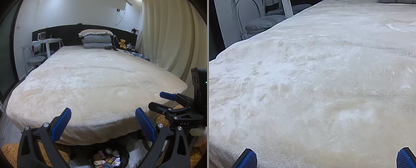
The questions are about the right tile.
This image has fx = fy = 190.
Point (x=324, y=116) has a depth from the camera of 10.4 in.
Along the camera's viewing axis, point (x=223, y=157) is 10.1 in out.
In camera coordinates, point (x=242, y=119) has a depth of 11.0 in.
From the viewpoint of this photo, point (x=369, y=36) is 19.6 in away.
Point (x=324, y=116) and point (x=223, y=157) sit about 6.9 in from each other.
